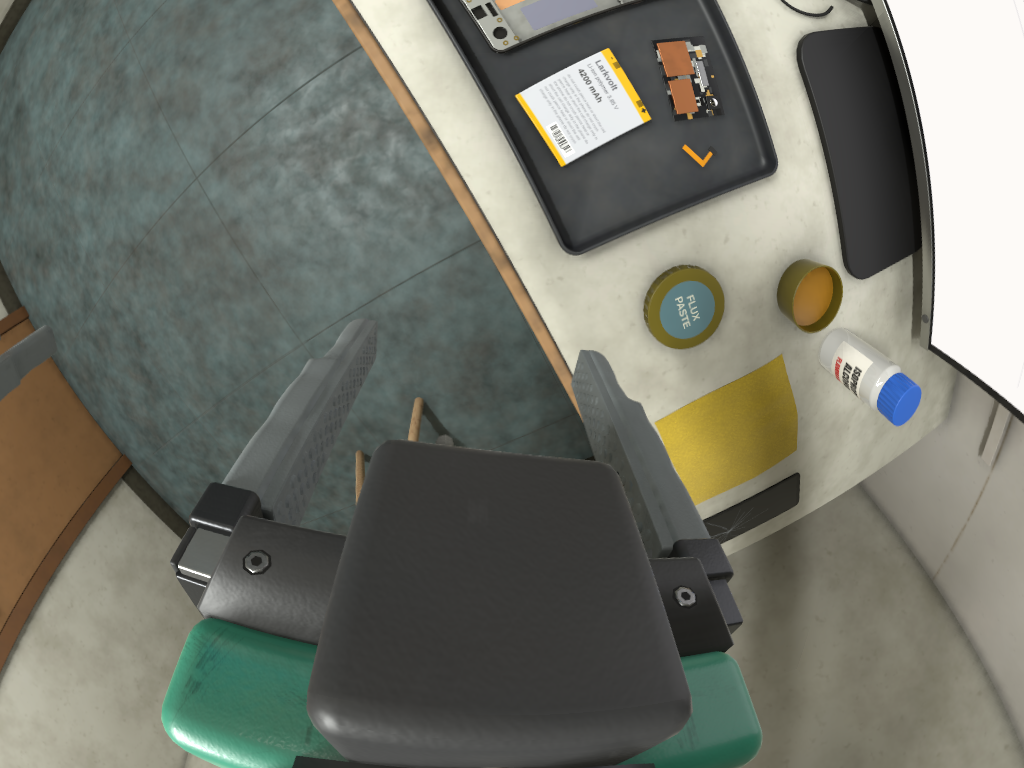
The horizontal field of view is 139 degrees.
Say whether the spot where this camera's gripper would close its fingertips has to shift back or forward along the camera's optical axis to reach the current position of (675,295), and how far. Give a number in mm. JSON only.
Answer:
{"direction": "forward", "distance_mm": 141}

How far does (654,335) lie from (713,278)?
0.223 feet

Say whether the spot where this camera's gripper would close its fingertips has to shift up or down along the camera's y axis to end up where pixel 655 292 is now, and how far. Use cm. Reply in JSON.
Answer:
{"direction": "up", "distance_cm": 5.8}

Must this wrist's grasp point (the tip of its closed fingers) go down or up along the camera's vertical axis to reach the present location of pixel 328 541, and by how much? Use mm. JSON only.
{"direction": "down", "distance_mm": 37}

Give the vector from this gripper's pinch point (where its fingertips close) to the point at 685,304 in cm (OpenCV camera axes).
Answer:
(15.2, -5.1, 14.5)

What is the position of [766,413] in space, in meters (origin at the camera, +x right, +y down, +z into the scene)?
(0.267, 0.031, 0.387)

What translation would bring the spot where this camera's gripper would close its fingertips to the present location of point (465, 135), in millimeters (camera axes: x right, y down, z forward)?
(-18, -158, 86)

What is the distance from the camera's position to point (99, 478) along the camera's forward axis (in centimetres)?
114.5

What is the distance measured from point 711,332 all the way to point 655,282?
0.068 m

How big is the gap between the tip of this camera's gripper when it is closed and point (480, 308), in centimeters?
96.5

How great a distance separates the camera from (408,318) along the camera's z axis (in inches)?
43.85

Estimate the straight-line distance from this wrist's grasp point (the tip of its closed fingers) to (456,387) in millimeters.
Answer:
1073

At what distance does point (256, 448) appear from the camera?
0.084 meters

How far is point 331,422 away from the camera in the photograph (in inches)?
4.38

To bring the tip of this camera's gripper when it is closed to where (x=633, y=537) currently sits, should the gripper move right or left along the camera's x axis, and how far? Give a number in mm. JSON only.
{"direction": "right", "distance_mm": 27}

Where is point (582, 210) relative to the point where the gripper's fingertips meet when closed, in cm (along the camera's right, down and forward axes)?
(6.4, -11.2, 11.4)

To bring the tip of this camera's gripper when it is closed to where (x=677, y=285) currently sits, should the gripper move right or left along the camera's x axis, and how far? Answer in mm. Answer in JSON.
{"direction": "right", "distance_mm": 142}

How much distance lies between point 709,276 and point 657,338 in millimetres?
67

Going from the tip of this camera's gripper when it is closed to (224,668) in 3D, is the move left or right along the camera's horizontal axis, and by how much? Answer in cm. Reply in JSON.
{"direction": "left", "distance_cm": 2.1}

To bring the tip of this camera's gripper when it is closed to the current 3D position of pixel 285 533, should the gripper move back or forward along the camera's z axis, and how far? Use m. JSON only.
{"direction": "back", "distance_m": 0.111}
